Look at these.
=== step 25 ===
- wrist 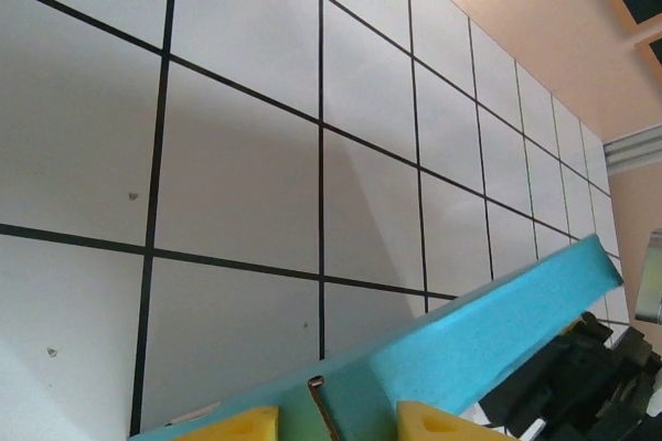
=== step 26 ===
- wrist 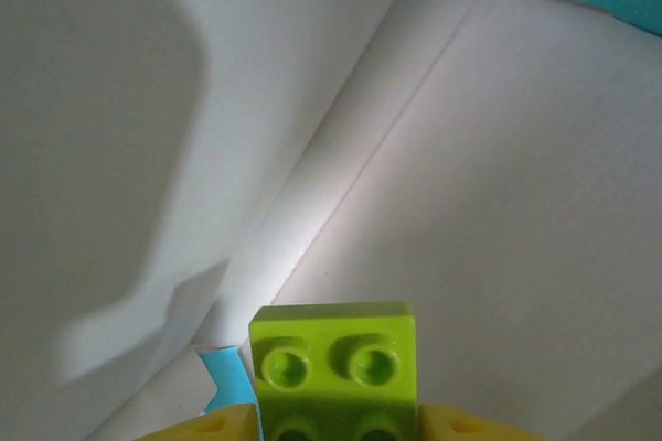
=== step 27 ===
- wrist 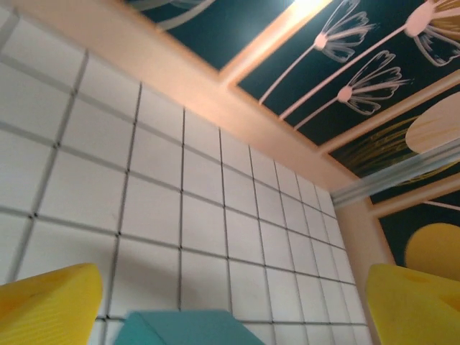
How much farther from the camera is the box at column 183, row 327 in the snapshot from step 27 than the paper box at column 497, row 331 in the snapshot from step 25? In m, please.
0.117 m.

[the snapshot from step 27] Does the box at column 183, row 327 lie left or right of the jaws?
Left.

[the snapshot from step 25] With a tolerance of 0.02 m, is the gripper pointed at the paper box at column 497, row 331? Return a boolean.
False

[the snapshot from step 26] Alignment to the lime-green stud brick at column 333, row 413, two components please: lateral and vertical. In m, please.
Left by 0.000 m; up by 0.009 m.

